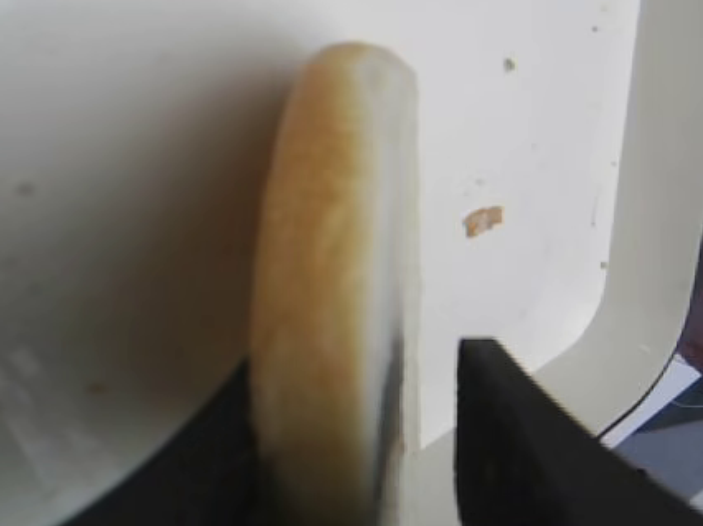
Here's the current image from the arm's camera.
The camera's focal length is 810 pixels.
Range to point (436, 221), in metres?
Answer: I'd estimate 0.186 metres.
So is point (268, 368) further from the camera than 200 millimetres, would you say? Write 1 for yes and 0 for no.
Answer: 0
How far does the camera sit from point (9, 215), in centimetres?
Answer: It's roughly 12.1 centimetres from the lens.
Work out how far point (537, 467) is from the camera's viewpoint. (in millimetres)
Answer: Close to 81 millimetres.
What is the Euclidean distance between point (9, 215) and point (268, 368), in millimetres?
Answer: They're about 54 millimetres apart.
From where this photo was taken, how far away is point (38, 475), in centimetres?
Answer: Looks like 14.4 centimetres.
